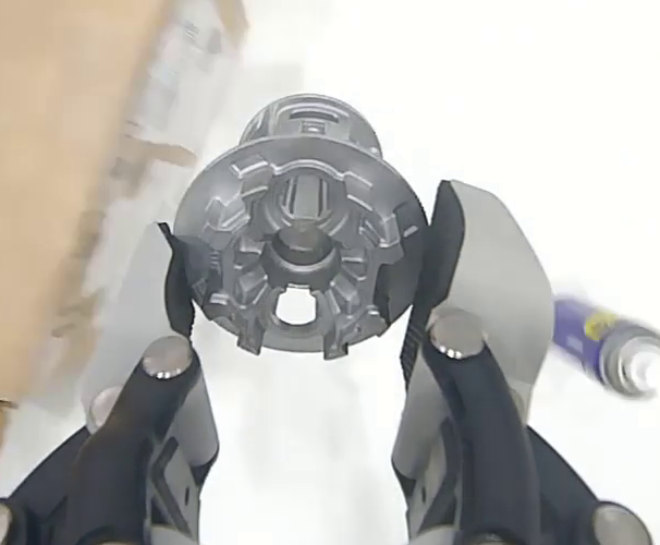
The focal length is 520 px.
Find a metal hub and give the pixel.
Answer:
(298, 220)

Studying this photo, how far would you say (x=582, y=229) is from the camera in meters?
0.390

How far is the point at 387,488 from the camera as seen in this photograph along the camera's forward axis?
418mm

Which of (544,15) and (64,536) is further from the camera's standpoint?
(544,15)

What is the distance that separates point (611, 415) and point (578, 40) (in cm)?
28.4

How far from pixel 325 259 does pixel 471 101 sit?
0.302 metres

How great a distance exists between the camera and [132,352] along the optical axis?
0.094 metres

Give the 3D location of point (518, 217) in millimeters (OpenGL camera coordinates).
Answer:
(137, 37, -388)

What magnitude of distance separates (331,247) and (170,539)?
0.061m

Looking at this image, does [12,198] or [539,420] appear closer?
[12,198]

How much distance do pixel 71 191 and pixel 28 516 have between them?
167mm

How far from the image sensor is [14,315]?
0.222 m

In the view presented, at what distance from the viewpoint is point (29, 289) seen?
0.221 meters

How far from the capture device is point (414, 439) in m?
0.095

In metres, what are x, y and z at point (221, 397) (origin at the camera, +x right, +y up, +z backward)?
(-0.083, -0.094, -0.403)

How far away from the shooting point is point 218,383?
402 millimetres

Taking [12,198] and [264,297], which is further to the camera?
[12,198]

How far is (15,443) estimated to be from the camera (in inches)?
15.80
